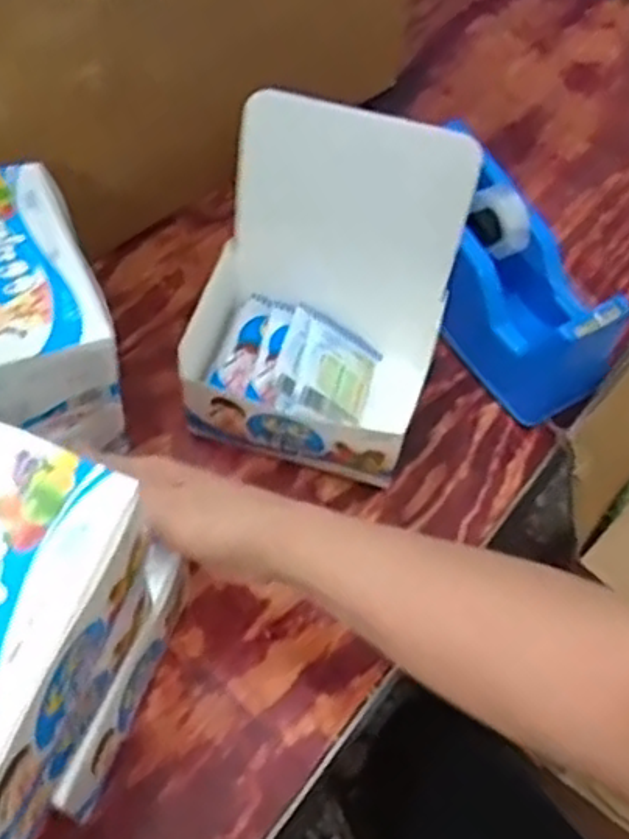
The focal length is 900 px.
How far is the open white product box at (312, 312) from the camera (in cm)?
56.0
